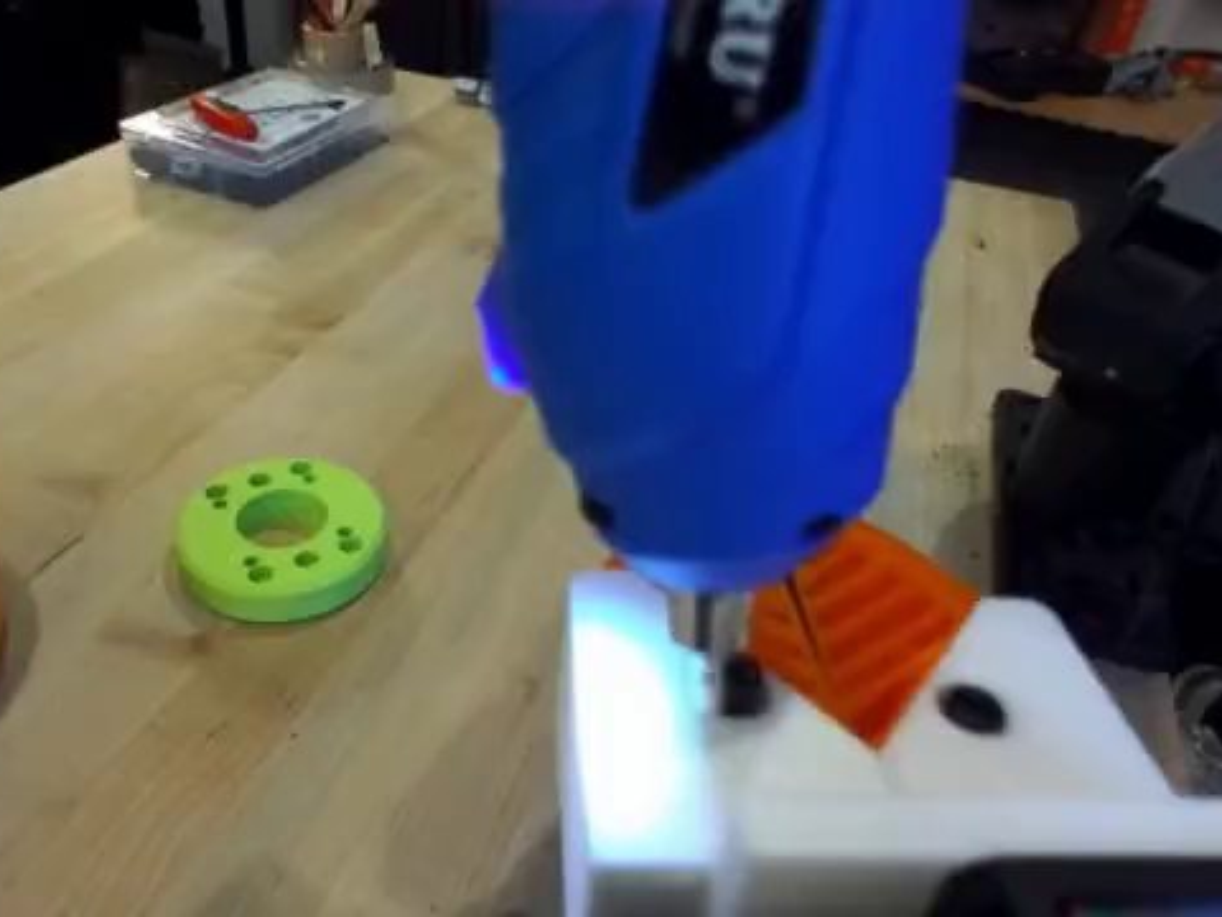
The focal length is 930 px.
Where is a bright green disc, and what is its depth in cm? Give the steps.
Location: (281, 531)
Opposite edges: (176, 540), (385, 540)
Size in pixels = 385 − 176 = 209 px
Actual size ≈ 8.5 cm
Depth = focal length × actual size ÷ size in pixels = 930 × 8.5 ÷ 209 = 37.8 cm
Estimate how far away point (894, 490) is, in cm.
47.6
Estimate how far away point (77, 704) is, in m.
0.34
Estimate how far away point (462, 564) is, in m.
0.41
